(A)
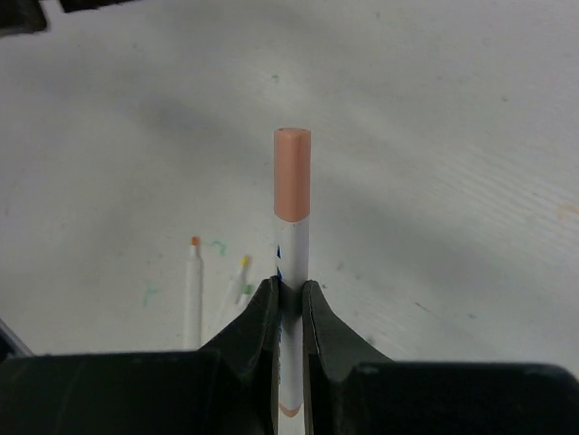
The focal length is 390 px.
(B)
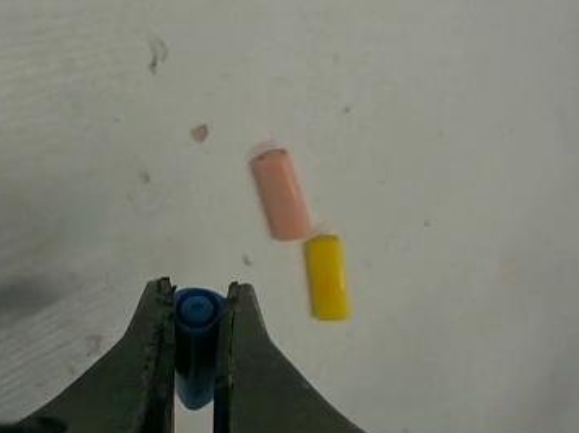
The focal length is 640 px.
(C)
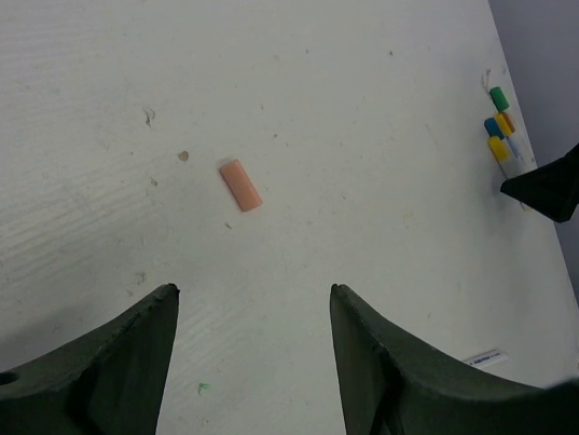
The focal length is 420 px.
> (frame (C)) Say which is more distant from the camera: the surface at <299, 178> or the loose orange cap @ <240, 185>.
the surface at <299, 178>
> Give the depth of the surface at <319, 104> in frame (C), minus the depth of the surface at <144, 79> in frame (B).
13.3 cm
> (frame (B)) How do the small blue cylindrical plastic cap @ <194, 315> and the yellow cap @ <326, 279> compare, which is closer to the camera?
the small blue cylindrical plastic cap
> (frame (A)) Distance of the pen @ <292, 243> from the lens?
13.4 cm
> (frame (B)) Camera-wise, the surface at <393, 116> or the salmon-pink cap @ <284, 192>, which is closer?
the salmon-pink cap @ <284, 192>
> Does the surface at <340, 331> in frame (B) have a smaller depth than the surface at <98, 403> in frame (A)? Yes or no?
no
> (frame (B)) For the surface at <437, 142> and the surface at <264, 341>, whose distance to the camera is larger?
the surface at <437, 142>
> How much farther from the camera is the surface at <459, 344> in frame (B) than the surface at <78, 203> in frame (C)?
12.6 cm
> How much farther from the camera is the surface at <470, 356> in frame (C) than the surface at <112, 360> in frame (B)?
31.5 cm
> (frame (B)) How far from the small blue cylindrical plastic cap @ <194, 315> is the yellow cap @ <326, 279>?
12.0 cm
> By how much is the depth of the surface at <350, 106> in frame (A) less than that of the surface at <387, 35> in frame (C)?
10.3 cm
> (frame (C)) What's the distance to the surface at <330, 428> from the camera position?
27.7 cm
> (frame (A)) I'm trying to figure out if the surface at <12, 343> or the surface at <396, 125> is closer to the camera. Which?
the surface at <396, 125>
